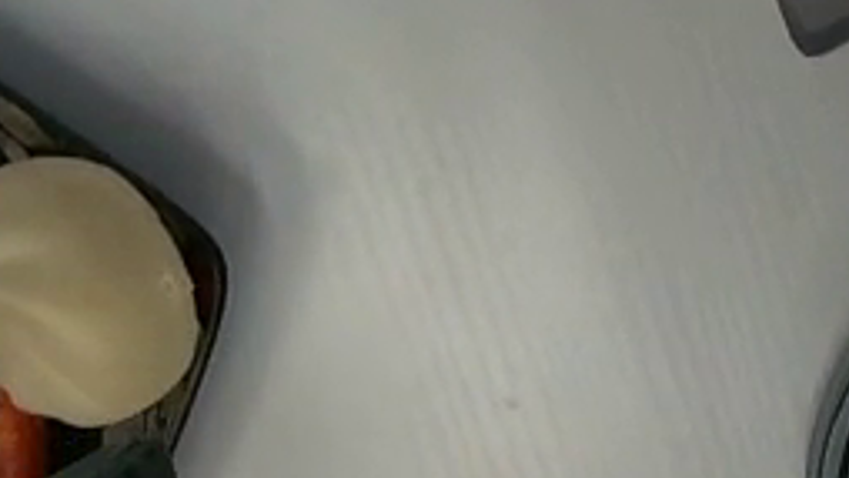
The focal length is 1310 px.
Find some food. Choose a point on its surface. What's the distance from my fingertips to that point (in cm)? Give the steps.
Where the fingertips would meet: at (535, 469), depth ≈ 14.9 cm
Food: at (65, 282), depth ≈ 26.0 cm
Ahead = object depth - fingertip depth = 26.0 - 14.9 = 11.1 cm
Right of the fingertips ≈ -9.5 cm
Down from the fingertips ≈ -2.3 cm
Total distance = sqrt(ahead^2 + right^2 + down^2) = sqrt(11.1^2 + (-9.5)^2 + (-2.3)^2) = 14.8 cm
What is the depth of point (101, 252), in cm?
26.3
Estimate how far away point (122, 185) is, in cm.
27.3
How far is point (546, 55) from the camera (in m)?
0.278
